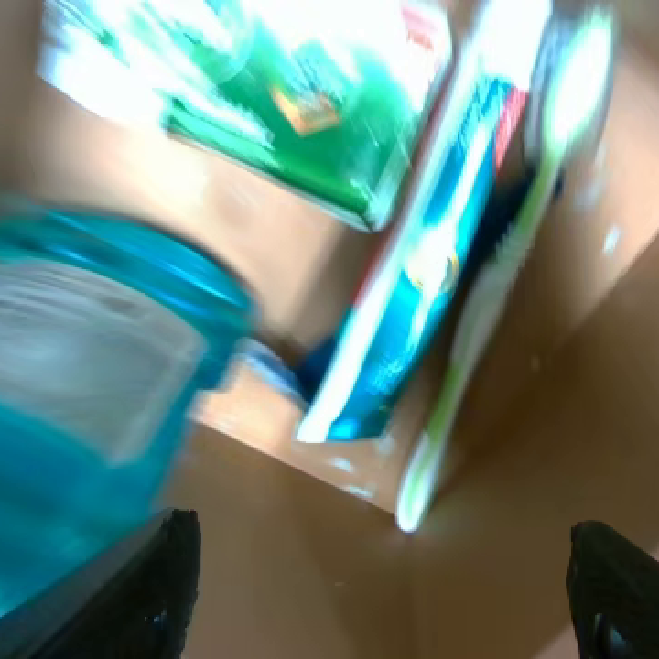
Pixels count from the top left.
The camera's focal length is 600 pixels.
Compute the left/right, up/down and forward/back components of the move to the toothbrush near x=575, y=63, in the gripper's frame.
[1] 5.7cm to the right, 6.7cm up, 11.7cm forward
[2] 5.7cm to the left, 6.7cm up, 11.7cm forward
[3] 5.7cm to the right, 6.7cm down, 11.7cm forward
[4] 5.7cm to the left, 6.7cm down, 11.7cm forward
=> 1
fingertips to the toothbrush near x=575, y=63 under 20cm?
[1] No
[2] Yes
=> 2
